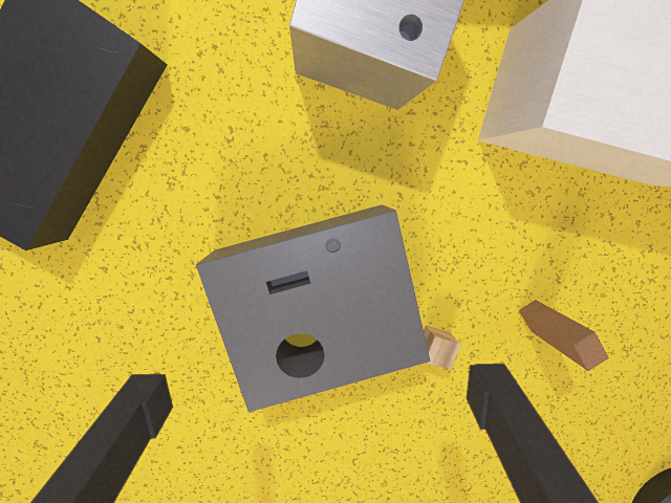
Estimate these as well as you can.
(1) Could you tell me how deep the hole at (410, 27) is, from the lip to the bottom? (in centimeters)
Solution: 2 centimeters
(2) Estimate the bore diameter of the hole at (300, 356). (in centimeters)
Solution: 3 centimeters
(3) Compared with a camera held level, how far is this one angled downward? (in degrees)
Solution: 78 deg
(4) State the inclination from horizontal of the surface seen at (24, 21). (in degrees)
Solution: 0 deg
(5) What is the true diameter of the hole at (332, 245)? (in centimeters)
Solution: 1 centimeter
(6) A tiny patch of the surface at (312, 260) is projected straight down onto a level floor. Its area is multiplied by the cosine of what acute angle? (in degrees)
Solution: 0 deg
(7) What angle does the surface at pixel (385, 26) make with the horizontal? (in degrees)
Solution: 0 deg
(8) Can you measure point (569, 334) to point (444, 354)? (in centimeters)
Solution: 8 centimeters
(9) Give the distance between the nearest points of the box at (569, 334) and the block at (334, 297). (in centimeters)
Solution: 8 centimeters
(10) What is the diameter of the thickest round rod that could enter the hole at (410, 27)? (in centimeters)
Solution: 1 centimeter
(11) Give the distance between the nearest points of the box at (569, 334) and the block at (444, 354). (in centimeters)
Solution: 5 centimeters
